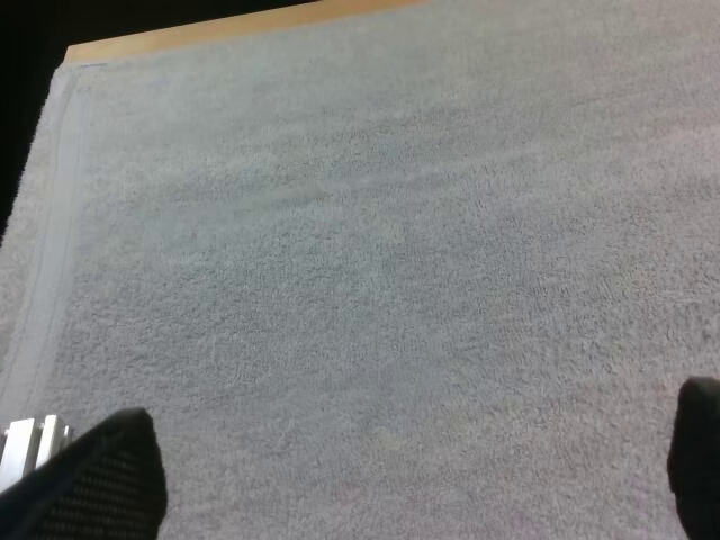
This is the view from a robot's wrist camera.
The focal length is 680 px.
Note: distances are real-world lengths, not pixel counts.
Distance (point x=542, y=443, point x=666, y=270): 12 centimetres
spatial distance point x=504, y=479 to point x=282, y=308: 15 centimetres
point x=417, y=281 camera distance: 37 centimetres
